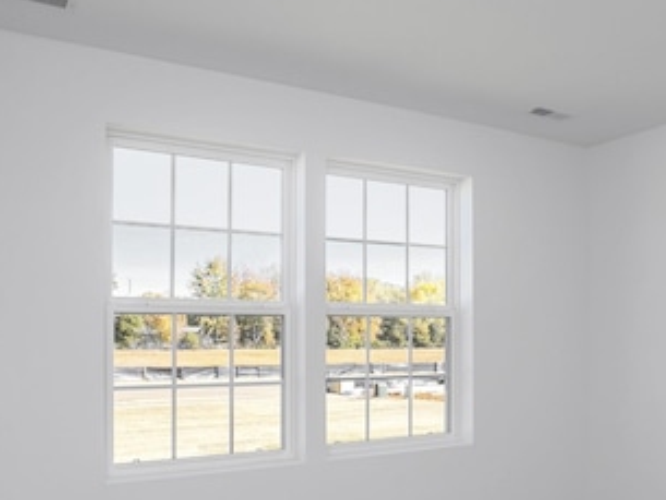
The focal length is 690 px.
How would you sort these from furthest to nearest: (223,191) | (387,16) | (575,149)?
(575,149)
(223,191)
(387,16)

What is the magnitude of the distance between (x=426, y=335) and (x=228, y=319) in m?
1.10

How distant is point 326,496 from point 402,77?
197 cm

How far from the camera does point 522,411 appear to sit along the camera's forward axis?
3.79m

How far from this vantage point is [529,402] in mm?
3820

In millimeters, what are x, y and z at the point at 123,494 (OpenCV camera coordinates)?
(-831, 996, 2860)

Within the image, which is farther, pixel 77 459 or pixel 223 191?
pixel 223 191

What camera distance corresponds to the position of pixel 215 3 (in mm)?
2577

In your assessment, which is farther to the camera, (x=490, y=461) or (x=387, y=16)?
(x=490, y=461)

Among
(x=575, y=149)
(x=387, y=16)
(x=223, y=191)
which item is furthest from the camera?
(x=575, y=149)

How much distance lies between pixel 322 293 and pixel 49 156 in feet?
4.12

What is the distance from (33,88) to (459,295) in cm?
219

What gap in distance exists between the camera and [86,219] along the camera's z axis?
294cm

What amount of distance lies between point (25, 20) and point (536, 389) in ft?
9.76

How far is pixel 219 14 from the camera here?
8.73 feet

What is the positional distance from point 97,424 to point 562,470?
2574 mm

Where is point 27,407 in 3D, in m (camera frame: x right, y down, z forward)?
(-1.13, 0.61, 2.77)

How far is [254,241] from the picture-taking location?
11.0ft

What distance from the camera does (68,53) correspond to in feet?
9.77

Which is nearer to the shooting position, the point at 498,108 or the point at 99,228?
the point at 99,228

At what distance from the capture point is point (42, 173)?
289 centimetres

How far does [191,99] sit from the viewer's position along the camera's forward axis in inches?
125

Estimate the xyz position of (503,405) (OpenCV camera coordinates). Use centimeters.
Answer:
(96, 87, 373)
